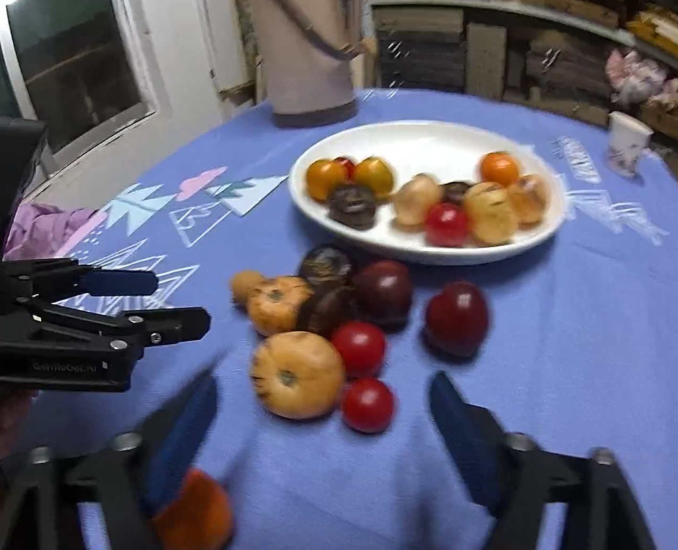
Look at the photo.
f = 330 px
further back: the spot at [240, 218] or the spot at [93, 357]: The spot at [240, 218]
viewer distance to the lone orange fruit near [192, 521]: 4 in
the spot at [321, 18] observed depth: 16 in
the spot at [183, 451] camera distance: 3 in
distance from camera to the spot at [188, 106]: 50 in
